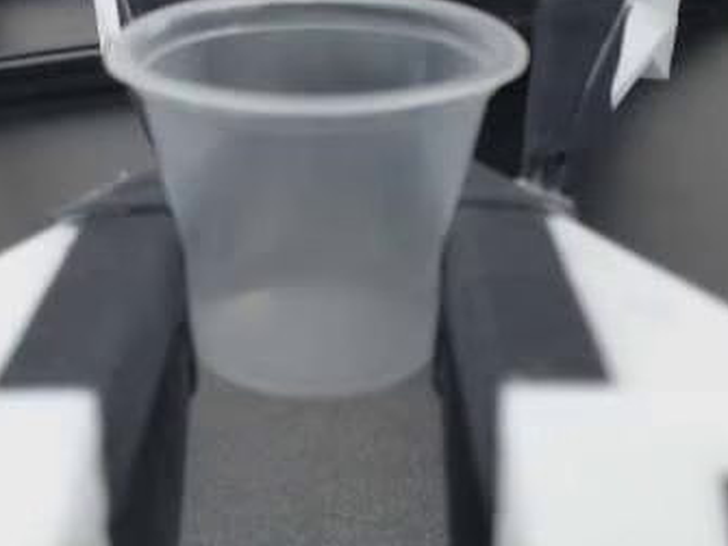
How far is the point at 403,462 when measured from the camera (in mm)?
397

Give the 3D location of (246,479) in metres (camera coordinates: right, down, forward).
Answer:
(-0.034, 0.059, 0.401)

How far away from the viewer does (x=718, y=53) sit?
23.33 inches

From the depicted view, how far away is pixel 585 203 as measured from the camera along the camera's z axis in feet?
1.656

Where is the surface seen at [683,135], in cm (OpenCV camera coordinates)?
(12.3, -5.3, 53.7)

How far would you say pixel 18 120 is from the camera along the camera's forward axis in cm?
65.4

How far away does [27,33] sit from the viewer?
751mm

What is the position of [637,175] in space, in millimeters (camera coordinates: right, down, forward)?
(101, -36, 516)

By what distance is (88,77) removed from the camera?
669mm

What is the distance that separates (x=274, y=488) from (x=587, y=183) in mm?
188

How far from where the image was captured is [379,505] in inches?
15.11

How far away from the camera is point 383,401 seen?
0.422 meters

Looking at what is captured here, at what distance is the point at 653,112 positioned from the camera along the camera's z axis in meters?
0.556
